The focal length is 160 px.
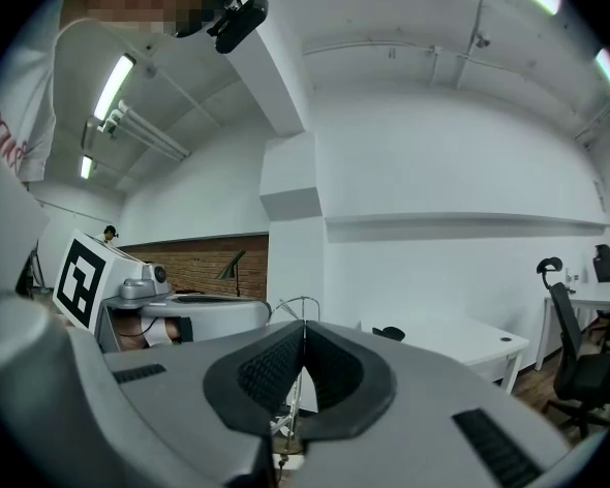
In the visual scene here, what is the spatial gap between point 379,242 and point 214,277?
5.220 ft

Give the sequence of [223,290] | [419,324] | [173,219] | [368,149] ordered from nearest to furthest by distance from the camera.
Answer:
[419,324]
[368,149]
[223,290]
[173,219]

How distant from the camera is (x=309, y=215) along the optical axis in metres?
1.055

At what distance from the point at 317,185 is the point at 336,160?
0.357 m

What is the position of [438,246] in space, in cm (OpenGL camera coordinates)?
(95.8, -1.5, -91.0)

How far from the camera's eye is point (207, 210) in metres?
1.512

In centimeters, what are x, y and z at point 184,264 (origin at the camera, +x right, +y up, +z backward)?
(-153.6, -25.0, -171.5)

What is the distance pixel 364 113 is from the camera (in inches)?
43.95

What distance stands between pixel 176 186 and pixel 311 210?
7.389 ft

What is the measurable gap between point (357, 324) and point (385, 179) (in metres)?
1.036

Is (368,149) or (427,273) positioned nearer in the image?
(427,273)

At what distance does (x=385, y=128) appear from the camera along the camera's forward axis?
1030 mm

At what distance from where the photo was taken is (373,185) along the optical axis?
0.980 meters

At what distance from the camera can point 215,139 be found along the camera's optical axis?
1.807 m

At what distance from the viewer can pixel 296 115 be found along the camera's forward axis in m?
0.922

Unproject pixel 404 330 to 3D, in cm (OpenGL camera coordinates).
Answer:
(69.1, -60.2, -88.8)

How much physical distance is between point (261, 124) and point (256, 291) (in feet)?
5.967

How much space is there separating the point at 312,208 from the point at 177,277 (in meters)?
2.011

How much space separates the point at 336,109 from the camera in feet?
3.983

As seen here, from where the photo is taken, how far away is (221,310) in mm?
114

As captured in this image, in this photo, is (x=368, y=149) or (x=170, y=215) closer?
(x=368, y=149)

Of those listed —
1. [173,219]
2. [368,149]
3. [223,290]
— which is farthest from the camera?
[173,219]
